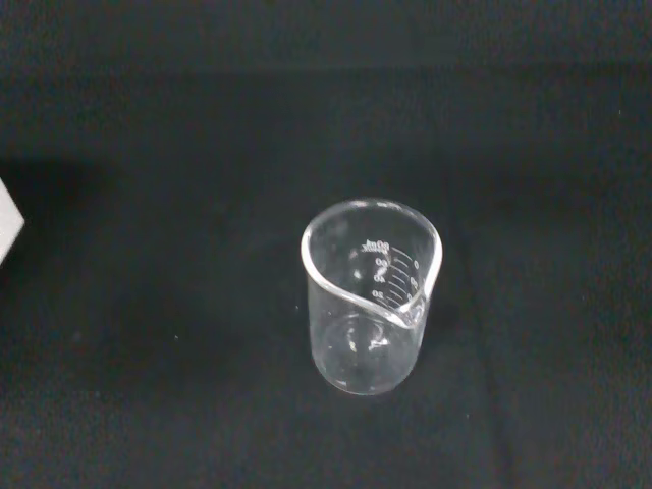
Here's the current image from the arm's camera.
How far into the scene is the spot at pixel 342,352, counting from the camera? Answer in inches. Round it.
11
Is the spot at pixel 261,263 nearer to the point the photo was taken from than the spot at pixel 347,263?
No
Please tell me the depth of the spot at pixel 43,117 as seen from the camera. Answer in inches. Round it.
16
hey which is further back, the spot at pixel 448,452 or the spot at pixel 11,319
spot at pixel 11,319
